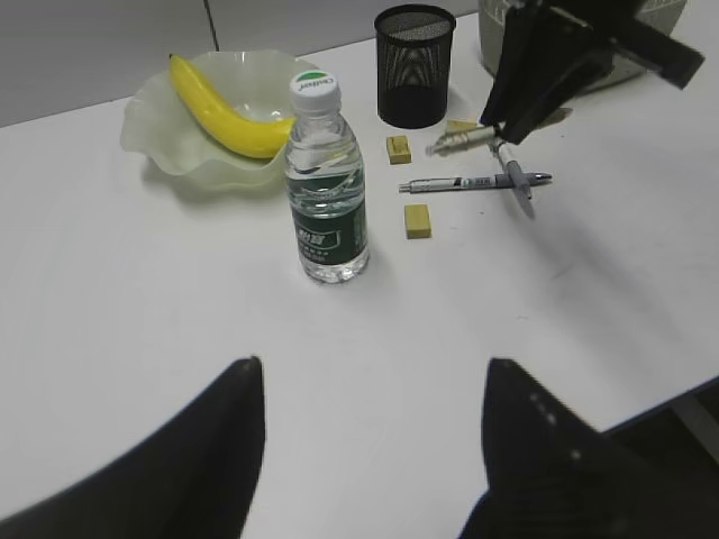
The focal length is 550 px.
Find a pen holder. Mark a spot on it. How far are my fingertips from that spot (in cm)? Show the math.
Where the fingertips would meet: at (372, 411), depth ≈ 12.0 cm
Pen holder: at (415, 63), depth ≈ 54.5 cm
Ahead = object depth - fingertip depth = 54.5 - 12.0 = 42.5 cm
Right of the fingertips ≈ 5.1 cm
Down from the fingertips ≈ -21.8 cm
Straight-line distance = √(ahead² + right² + down²) = √(42.5² + 5.1² + (-21.8)²) = 48.0 cm
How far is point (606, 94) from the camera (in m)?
0.626
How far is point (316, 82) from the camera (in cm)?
34.9
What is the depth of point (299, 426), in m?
0.371
